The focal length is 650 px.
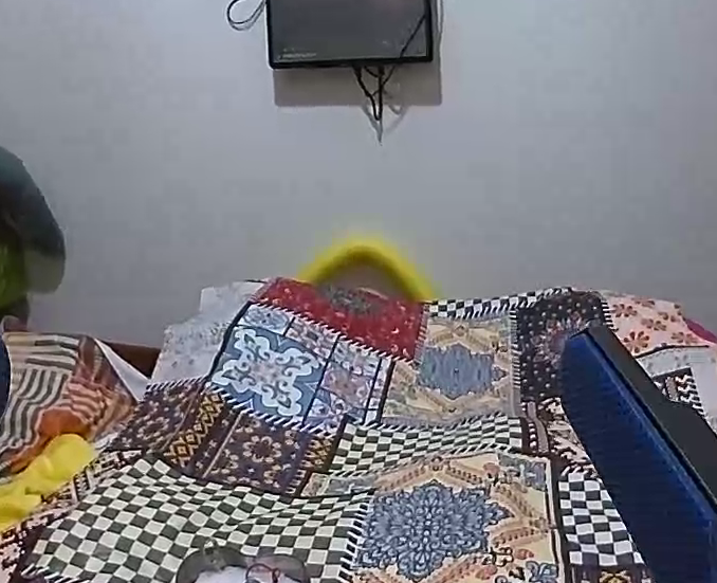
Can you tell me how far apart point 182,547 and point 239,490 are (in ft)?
0.37

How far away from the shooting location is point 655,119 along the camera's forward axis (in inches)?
56.91

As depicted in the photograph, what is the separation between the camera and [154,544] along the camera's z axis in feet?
1.73

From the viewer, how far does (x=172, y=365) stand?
838 millimetres

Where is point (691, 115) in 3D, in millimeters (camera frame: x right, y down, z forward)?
(833, -385, 1426)

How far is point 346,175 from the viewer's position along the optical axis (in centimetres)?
162.0

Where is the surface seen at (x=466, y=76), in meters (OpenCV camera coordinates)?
(0.267, -0.501, 1.489)

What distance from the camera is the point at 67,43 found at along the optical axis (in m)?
1.62

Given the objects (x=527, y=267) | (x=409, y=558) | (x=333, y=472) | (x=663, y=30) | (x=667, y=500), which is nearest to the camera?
(x=667, y=500)

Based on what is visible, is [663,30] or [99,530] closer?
[99,530]

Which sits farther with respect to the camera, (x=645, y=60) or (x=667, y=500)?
(x=645, y=60)

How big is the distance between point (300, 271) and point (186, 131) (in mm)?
480

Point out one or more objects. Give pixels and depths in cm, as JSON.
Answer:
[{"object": "patchwork bedspread", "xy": [458, 404], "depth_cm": 83.5}]

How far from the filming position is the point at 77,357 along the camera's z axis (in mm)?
1177

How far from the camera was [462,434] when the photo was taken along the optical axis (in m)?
0.72

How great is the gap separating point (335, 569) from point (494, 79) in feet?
4.14

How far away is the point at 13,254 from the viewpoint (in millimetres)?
1767

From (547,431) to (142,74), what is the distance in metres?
1.42
